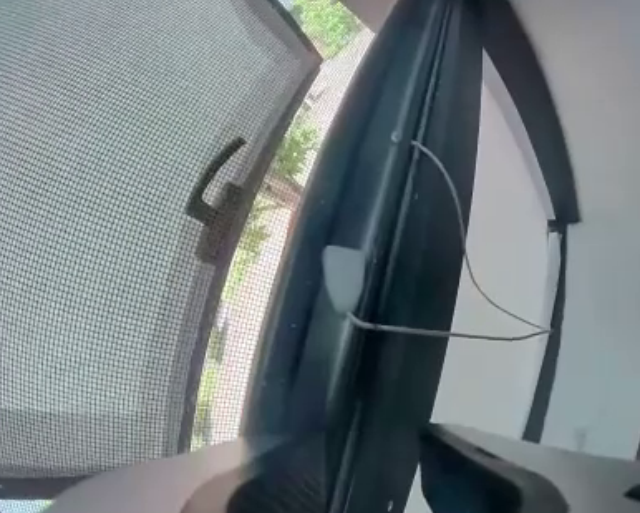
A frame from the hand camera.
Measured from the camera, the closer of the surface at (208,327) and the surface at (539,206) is the surface at (208,327).
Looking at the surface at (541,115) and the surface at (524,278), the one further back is the surface at (524,278).
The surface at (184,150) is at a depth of 34.3cm.
